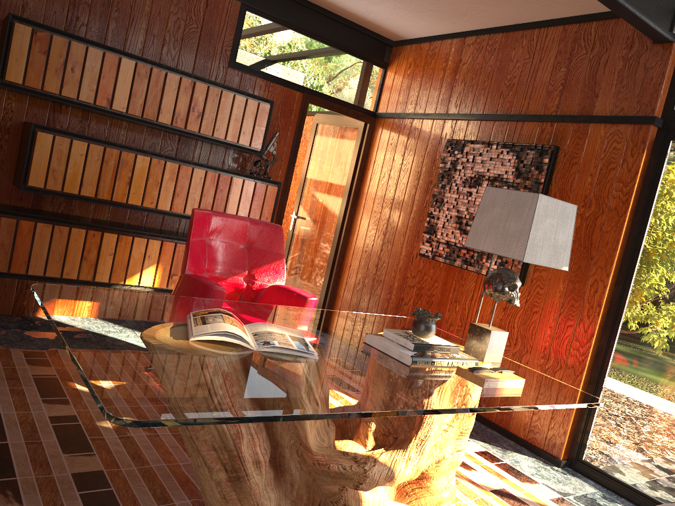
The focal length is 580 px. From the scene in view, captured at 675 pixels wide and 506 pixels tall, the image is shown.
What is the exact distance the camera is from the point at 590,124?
133 inches

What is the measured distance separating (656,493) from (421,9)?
325cm

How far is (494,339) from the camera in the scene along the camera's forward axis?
2.49m

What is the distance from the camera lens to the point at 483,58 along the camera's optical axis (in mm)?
4114

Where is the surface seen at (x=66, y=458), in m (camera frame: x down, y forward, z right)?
(0.76, 2.18, -1.01)

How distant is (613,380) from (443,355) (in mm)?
1449

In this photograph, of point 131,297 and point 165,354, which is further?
point 131,297

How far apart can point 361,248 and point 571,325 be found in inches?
79.3

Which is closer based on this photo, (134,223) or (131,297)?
(131,297)

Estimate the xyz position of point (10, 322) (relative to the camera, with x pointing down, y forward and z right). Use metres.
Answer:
(0.42, 3.55, -1.99)

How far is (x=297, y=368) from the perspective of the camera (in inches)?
70.2

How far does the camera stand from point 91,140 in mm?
3490

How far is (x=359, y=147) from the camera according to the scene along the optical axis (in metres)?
5.04

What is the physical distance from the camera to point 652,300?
3060 mm

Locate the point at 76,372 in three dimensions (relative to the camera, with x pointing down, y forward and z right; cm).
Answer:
(62, 301, -135)

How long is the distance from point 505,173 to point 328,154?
197 centimetres

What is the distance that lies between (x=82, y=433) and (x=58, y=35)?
87.2 inches

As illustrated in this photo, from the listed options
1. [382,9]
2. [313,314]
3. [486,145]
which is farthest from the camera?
[382,9]

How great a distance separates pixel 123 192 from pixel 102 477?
2.00m

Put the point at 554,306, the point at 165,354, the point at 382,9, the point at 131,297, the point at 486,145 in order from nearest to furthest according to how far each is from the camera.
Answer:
1. the point at 165,354
2. the point at 131,297
3. the point at 554,306
4. the point at 486,145
5. the point at 382,9

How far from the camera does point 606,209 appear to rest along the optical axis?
3.24 m

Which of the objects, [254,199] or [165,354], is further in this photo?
[254,199]

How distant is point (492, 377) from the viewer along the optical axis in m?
2.11
